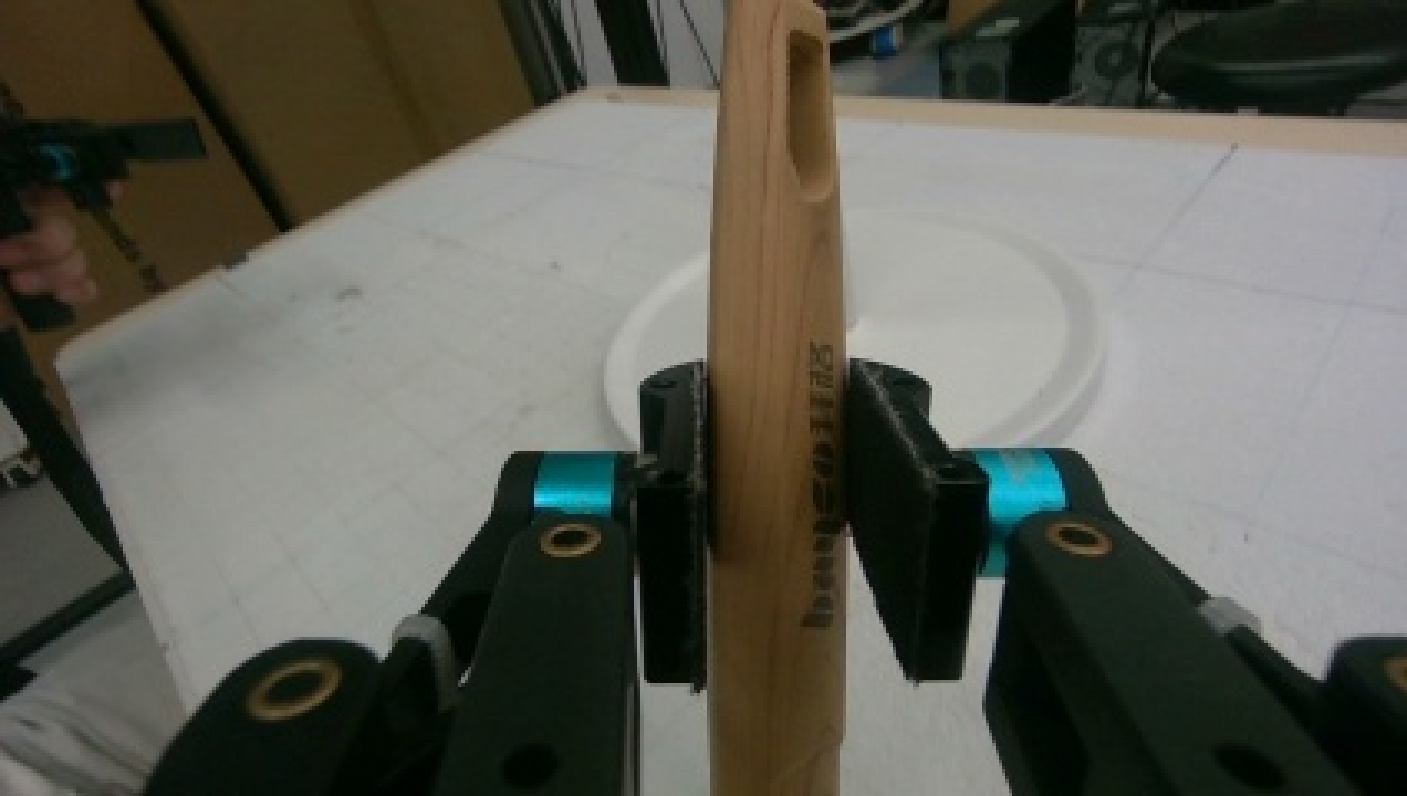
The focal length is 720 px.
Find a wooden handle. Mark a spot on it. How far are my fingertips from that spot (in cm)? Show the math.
Where the fingertips would meet: at (759, 439), depth ≈ 11.2 cm
Wooden handle: at (774, 276), depth ≈ 9.1 cm
Forward = object depth - fingertip depth = 9.1 - 11.2 = -2.1 cm
Right of the fingertips ≈ 0.0 cm
Down from the fingertips ≈ -2.2 cm
Distance = √(forward² + right² + down²) = √((-2.1)² + 0.0² + (-2.2)²) = 3.0 cm
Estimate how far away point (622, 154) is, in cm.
58.7
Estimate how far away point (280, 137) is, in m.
1.72
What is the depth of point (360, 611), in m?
0.26
